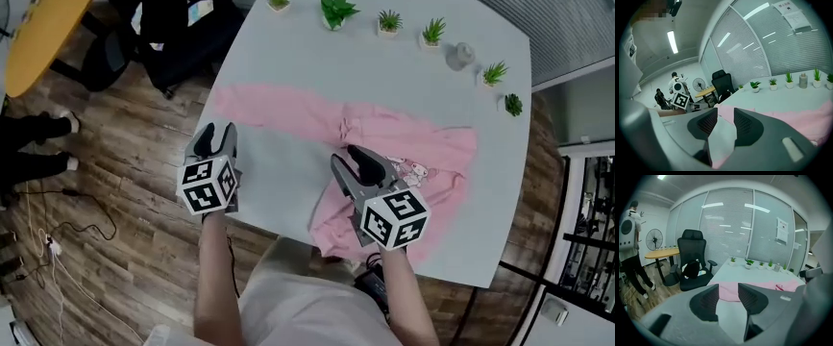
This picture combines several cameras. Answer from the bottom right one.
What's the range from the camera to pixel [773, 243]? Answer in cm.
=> 75.2 cm
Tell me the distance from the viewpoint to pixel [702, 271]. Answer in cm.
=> 78.1 cm
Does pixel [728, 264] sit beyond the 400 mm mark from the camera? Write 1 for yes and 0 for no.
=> 1
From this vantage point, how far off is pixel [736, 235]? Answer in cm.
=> 84.7 cm
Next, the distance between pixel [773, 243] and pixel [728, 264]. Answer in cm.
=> 98.4 cm
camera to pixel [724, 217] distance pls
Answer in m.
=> 0.789 m
